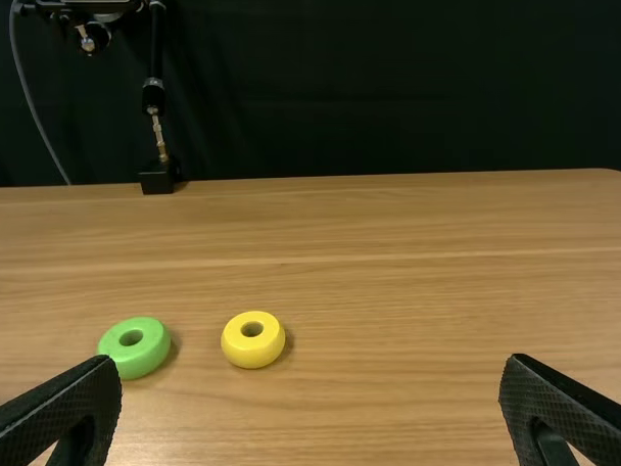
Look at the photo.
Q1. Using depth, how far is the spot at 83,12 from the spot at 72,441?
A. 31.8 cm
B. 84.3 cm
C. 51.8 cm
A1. C

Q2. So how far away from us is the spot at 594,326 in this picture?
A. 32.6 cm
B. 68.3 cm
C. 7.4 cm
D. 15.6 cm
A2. A

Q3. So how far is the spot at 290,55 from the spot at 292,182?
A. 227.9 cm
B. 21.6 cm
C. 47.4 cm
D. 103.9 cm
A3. B

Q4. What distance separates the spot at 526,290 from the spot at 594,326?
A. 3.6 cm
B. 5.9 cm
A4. B

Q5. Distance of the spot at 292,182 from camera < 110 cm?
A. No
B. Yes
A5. B

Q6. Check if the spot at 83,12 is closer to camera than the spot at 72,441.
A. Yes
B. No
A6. B

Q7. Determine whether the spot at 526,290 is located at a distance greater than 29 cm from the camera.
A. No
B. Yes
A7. B

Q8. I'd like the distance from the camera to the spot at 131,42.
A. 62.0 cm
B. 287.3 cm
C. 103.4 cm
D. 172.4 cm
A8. A

